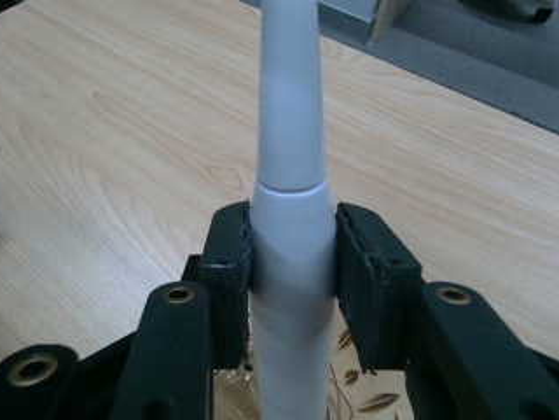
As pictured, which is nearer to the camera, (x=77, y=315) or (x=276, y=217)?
(x=276, y=217)

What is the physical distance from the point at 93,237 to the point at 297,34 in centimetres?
20.5

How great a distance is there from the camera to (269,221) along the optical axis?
0.283 feet

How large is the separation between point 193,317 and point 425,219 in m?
0.221

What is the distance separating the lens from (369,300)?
78mm

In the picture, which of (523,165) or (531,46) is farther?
(531,46)

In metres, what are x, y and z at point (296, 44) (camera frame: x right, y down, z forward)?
(0.003, -0.033, 0.075)

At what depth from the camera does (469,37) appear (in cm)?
137.4

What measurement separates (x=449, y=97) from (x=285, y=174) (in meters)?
0.289

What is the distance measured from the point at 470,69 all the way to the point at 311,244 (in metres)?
1.427

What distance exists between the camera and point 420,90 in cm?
32.3

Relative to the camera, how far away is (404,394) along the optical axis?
0.196 metres

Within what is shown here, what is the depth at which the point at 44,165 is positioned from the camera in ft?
0.849

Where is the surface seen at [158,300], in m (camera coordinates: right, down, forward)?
(-0.022, 0.016, 0.067)

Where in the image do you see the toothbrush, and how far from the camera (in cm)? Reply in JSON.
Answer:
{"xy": [290, 228], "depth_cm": 8.6}

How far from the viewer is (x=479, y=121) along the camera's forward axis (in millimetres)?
307

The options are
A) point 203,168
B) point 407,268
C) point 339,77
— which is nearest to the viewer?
point 407,268

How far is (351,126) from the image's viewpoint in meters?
0.296

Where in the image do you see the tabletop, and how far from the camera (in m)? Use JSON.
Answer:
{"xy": [65, 132], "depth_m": 0.276}
